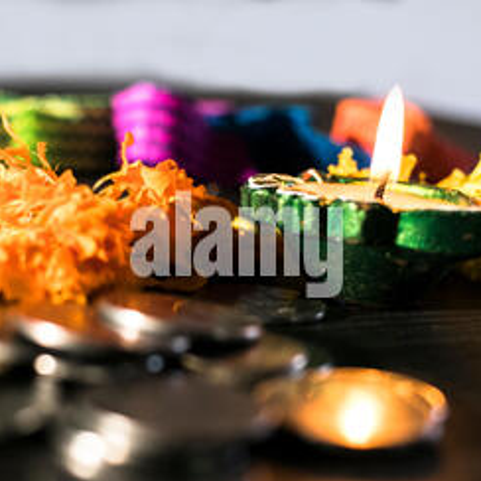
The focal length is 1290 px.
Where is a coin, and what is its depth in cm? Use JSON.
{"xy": [154, 424], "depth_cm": 15.4}
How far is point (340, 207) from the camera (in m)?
0.214
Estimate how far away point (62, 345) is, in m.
0.172
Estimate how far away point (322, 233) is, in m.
0.217
